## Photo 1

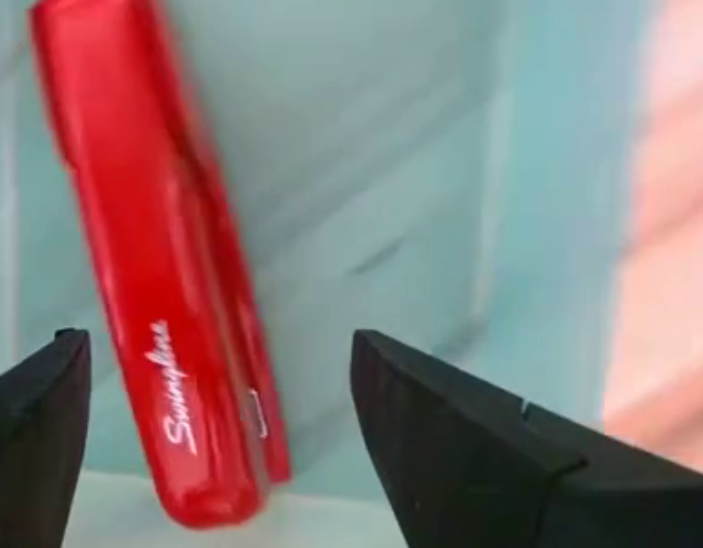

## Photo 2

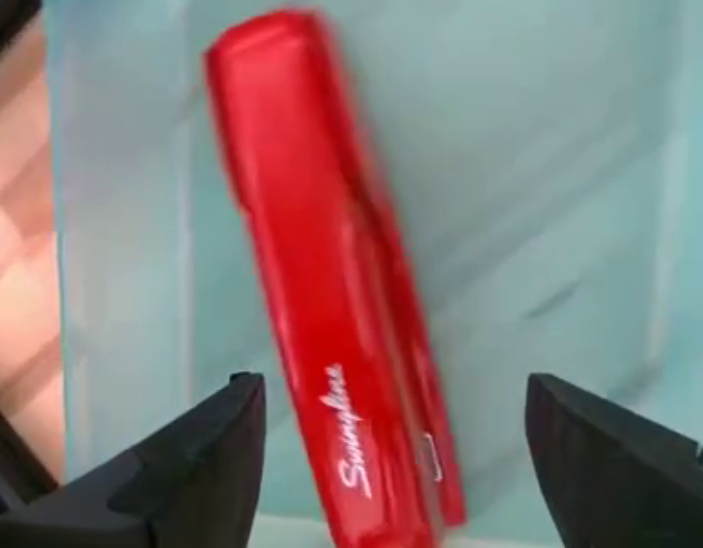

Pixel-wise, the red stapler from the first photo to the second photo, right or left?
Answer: right
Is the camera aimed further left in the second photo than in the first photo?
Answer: yes
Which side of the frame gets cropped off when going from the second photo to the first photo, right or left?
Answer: left
